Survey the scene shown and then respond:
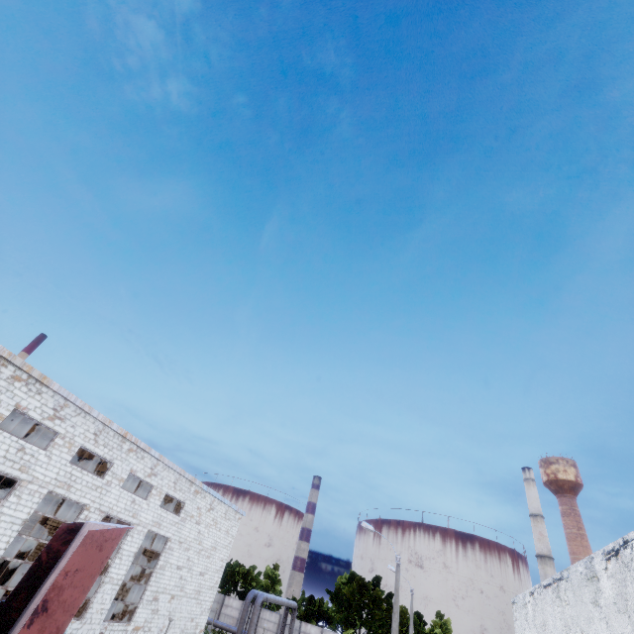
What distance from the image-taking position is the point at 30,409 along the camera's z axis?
659 inches

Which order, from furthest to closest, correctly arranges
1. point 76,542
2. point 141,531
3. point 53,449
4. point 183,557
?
point 183,557, point 141,531, point 53,449, point 76,542

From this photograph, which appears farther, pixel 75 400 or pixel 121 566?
pixel 121 566

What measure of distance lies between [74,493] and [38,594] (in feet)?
60.3

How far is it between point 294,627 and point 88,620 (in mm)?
32054

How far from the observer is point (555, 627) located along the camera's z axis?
9.63 metres

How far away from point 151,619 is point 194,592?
16.4ft

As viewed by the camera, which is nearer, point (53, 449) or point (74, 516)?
point (53, 449)

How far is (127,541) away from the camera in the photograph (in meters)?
22.0

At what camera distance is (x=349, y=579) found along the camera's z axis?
43344 millimetres

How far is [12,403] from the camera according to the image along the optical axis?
631 inches

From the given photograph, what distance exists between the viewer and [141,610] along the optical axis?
2295cm

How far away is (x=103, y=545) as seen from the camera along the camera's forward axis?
3523 millimetres

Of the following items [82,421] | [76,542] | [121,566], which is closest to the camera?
[76,542]

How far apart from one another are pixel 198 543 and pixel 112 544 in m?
31.9

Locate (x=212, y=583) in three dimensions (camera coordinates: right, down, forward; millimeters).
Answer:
(-10019, 25595, 30391)

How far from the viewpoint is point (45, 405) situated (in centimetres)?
1739

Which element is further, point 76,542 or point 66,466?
point 66,466

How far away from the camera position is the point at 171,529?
84.4ft

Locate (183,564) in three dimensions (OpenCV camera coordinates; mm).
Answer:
(-11316, 20991, 26922)

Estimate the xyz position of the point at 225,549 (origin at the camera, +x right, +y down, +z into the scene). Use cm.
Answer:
(-935, 2370, 3234)

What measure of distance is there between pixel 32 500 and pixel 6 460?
2809mm

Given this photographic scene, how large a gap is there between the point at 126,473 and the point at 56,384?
8294 millimetres
